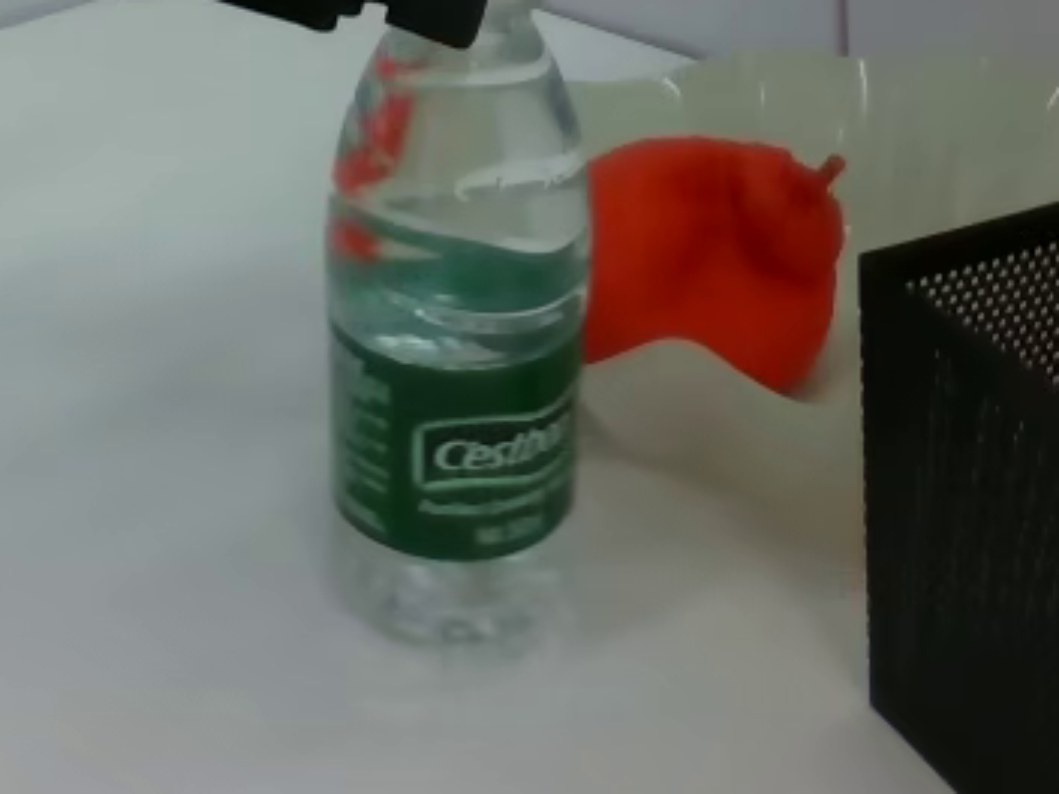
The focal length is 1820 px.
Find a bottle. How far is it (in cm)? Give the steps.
Location: (461, 206)
Edge pixels: (329, 263), (588, 263)
Span in the image = 588 - 329 = 259 px
True span ≈ 5.8 cm
Depth = focal length · true span / span in the image = 1820 · 5.8 / 259 = 40.8 cm
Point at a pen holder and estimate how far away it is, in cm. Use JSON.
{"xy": [1015, 690], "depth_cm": 34.9}
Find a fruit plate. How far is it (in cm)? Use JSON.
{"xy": [949, 145], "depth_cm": 58.5}
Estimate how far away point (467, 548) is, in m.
0.430
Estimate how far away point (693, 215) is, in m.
0.513
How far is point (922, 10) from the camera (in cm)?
66.1
